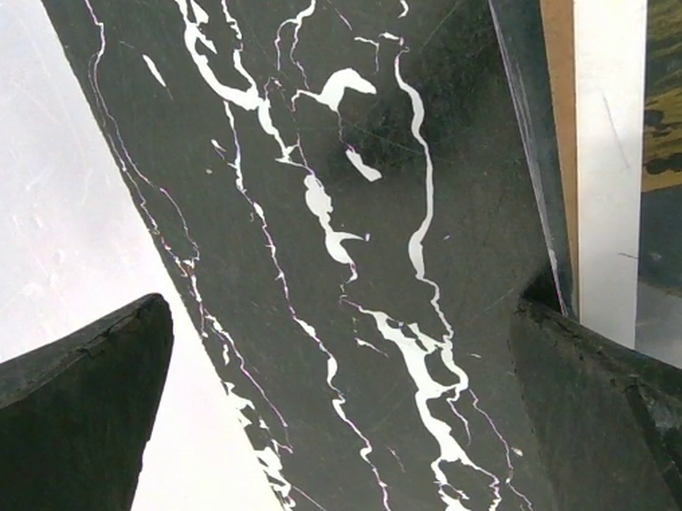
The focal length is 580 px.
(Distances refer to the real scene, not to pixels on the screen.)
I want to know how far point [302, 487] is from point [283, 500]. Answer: Somewhere around 2.2 cm.
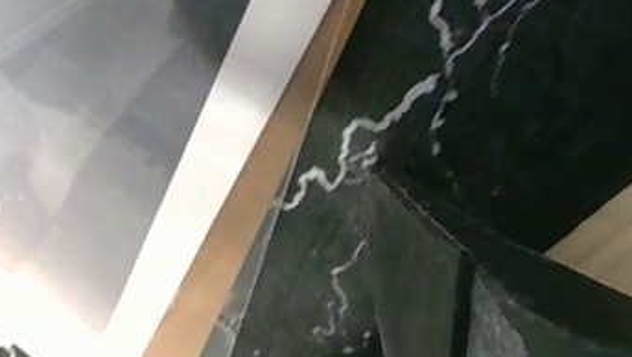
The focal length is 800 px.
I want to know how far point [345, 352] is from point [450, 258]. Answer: Somewhere around 9.8 cm.
